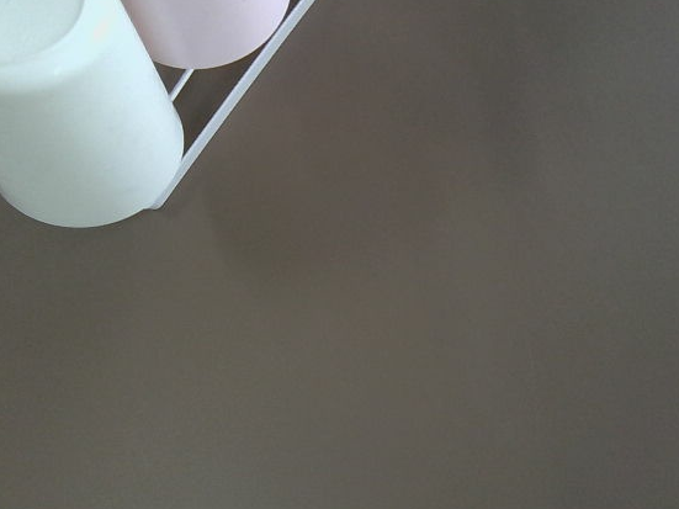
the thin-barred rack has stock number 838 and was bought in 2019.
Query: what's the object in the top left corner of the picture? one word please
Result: cup
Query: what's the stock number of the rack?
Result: the rack's stock number is 838.
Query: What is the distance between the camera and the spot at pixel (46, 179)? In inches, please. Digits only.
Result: 8.0
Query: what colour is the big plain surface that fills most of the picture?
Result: it's a dark brownish grey.
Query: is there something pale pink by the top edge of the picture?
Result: yes, there's something pale pink up there.
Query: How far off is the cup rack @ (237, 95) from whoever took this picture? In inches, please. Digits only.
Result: 12.3
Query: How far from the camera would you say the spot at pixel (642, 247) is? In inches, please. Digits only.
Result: 11.9
